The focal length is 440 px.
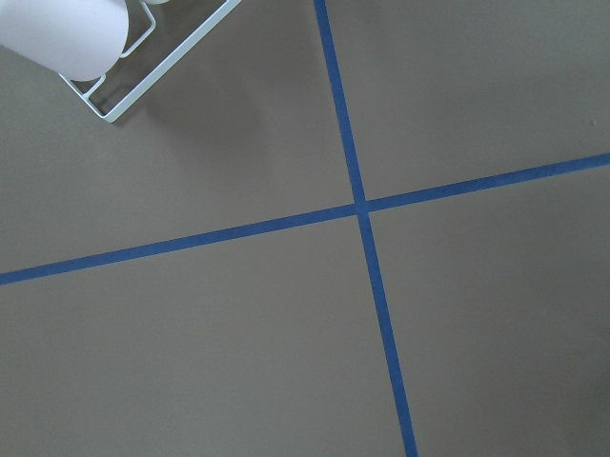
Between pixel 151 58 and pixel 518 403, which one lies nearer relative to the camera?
pixel 518 403

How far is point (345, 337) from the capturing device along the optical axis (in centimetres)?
37.9

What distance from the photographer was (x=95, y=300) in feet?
1.290

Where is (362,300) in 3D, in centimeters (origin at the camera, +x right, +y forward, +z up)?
(4.9, 37.9, -5.9)

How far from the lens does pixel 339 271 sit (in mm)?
381

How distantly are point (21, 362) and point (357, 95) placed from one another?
0.382 metres

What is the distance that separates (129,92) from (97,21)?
0.355 ft

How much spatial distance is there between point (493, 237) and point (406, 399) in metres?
0.155

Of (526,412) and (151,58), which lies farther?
(151,58)

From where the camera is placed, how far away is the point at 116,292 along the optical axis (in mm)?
392

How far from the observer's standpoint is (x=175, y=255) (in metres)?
0.390

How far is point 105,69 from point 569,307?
1.335 ft

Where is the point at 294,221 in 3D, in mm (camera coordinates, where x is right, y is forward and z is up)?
(-10, 385, 8)

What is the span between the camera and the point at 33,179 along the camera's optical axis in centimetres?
40.1

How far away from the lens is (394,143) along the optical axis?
38.3 centimetres

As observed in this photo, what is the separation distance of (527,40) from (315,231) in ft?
0.807

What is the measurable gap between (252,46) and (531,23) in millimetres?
243

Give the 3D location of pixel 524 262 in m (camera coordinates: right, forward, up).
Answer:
(0.184, 0.372, -0.026)

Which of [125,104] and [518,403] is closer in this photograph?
[518,403]

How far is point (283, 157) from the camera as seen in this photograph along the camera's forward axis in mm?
388

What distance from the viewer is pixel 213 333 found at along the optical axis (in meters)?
0.386
